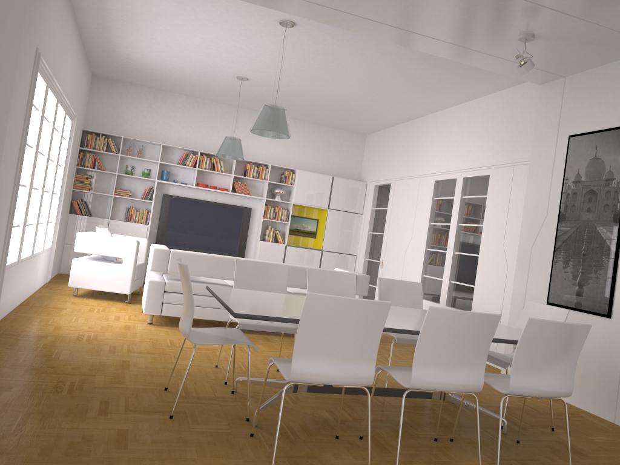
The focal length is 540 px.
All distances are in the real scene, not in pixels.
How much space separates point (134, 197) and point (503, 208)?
6324 mm

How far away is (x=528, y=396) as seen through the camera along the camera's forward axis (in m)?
3.27

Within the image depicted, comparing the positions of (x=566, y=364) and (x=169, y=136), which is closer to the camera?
(x=566, y=364)

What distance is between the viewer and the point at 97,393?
3.47 m

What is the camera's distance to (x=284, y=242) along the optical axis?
34.0 feet

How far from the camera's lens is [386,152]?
400 inches

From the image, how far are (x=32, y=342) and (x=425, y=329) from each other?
333 cm

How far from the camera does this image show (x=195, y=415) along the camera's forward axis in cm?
334

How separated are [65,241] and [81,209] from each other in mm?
610

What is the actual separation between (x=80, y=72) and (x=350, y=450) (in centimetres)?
697

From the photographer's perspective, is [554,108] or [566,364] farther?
[554,108]

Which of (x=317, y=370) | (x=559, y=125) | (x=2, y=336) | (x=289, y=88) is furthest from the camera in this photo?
(x=289, y=88)

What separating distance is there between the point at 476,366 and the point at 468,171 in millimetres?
4876

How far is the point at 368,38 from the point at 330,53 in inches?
30.4

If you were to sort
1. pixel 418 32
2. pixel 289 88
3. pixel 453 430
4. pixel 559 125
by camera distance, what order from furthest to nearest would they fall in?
1. pixel 289 88
2. pixel 559 125
3. pixel 418 32
4. pixel 453 430

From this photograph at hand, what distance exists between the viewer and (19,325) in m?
5.00

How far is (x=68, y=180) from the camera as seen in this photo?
27.6 ft

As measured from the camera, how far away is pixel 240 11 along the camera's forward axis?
18.9 feet

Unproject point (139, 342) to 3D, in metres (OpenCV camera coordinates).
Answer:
(-1.59, 1.13, 5.00)

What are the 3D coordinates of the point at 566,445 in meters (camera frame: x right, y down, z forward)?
(1.83, 1.60, 3.84)

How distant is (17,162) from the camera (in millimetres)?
4775

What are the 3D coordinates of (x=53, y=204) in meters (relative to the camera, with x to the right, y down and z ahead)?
(-3.66, -0.23, 7.67)

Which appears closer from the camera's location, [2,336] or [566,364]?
[566,364]
